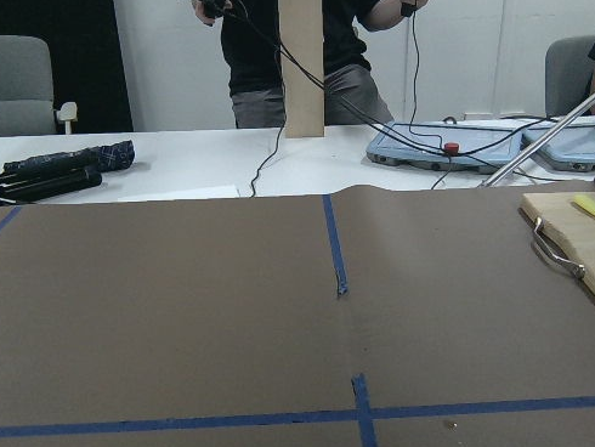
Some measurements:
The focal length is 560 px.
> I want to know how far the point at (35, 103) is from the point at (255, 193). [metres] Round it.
1.63 metres
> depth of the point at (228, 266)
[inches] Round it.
23 inches
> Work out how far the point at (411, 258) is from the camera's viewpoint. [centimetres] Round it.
59 centimetres
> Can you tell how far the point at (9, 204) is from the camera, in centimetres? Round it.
95 centimetres
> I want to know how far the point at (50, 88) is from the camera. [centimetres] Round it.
230 centimetres
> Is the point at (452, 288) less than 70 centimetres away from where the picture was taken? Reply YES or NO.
YES
